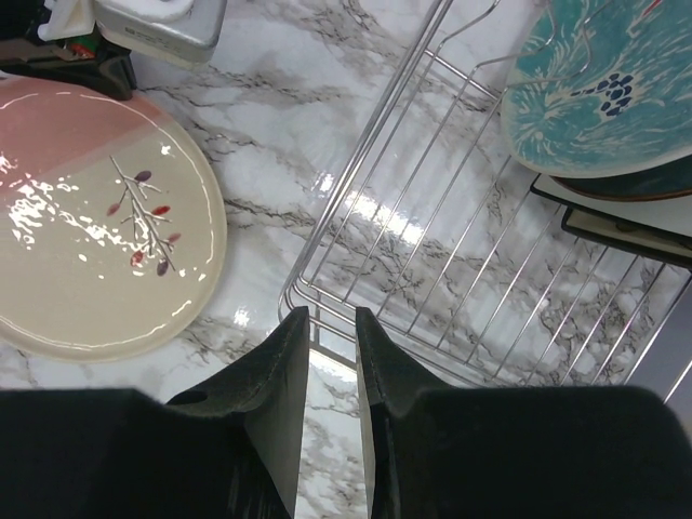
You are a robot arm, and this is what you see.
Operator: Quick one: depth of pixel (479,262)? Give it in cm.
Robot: about 36.9 cm
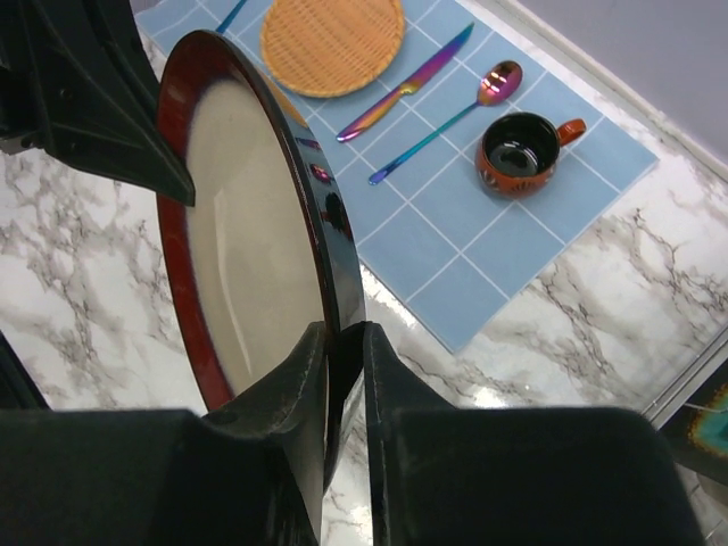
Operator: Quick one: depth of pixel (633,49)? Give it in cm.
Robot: about 46.3 cm
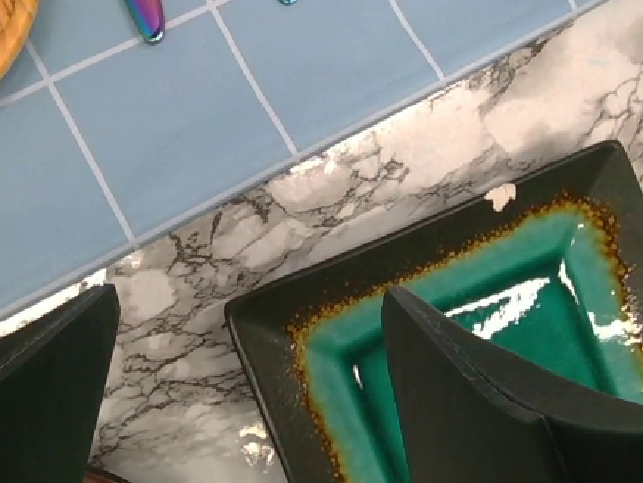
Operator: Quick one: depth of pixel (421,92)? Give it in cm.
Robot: about 28.2 cm
